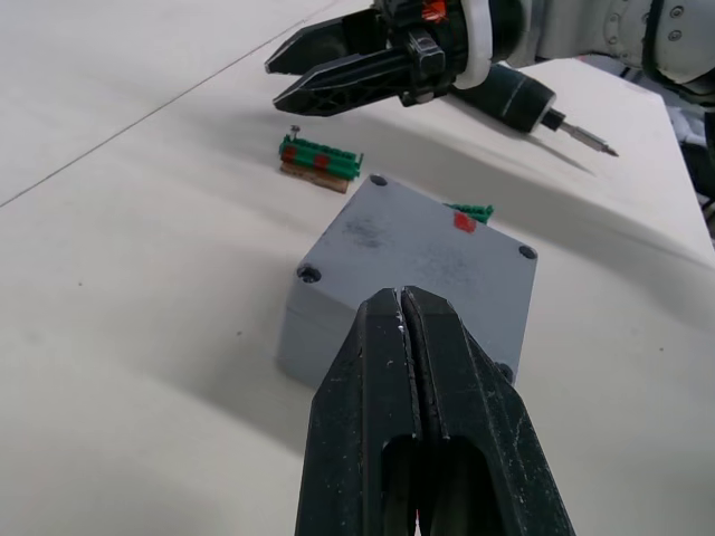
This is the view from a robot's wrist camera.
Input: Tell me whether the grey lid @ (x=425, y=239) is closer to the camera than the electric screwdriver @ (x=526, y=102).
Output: Yep
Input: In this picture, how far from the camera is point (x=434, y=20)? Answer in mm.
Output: 213 mm
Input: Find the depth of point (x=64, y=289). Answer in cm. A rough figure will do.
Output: 18 cm
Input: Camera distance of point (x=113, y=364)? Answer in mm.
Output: 168 mm
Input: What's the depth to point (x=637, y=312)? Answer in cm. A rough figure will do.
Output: 27 cm
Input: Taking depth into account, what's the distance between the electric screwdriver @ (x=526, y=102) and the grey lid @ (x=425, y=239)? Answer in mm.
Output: 253 mm
